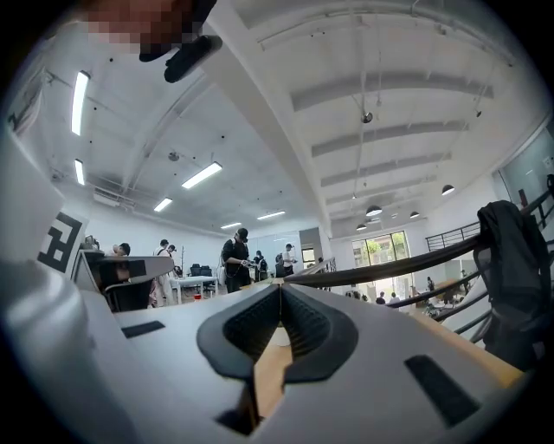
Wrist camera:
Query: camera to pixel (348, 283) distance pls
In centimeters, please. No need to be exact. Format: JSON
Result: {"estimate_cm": 64}
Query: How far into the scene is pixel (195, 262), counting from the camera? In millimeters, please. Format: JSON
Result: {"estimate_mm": 5663}
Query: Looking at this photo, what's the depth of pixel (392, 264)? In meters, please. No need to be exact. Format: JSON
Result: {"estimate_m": 0.58}
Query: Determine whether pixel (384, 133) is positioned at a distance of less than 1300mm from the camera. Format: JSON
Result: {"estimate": false}
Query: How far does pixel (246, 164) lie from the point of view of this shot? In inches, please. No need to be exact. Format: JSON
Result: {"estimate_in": 139}
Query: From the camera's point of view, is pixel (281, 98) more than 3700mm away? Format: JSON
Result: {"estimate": false}
